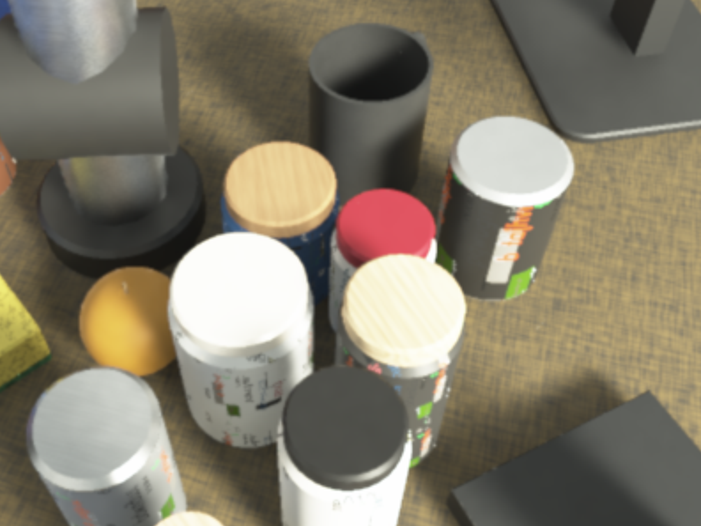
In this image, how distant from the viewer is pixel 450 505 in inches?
20.47

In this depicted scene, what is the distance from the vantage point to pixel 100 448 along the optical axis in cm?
40.6

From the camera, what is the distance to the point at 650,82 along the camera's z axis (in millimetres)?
735

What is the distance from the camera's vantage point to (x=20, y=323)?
21.30 inches

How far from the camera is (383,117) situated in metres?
0.58

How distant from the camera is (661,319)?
2.003ft

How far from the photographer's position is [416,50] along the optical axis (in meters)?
0.61

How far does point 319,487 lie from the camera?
15.27 inches

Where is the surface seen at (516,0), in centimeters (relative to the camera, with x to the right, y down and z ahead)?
(14.8, -23.6, 79.5)

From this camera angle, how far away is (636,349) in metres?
0.60
